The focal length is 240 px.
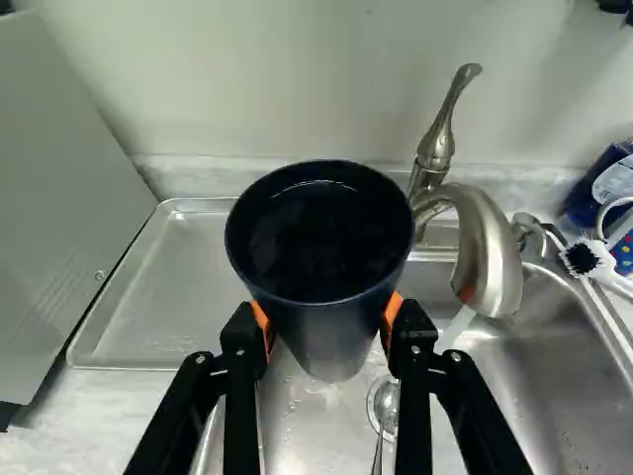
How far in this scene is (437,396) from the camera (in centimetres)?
11.5

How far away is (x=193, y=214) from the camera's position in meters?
0.480

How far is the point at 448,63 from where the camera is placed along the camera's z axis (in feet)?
1.059

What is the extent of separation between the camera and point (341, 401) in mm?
466

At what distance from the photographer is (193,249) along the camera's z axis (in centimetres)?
42.9

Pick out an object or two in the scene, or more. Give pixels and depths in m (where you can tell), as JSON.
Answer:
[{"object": "cup", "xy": [318, 268]}, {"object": "tray", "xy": [149, 317], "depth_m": 0.345}]

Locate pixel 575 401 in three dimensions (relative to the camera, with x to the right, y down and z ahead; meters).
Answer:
(0.400, 0.248, 0.362)

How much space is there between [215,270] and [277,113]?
27.8cm

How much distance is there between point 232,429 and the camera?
8.8 centimetres

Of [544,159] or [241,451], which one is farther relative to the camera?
[544,159]

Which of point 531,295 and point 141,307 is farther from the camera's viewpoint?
point 531,295

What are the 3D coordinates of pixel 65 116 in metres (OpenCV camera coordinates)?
(-0.330, -0.165, 0.287)

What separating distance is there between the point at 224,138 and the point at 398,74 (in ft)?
0.960

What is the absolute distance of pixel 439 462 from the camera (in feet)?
1.329

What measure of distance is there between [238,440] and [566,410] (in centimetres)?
55.6

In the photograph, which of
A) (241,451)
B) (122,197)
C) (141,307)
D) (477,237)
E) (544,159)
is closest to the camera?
(241,451)

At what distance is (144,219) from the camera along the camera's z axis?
1.429ft

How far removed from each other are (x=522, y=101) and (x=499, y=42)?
101 millimetres
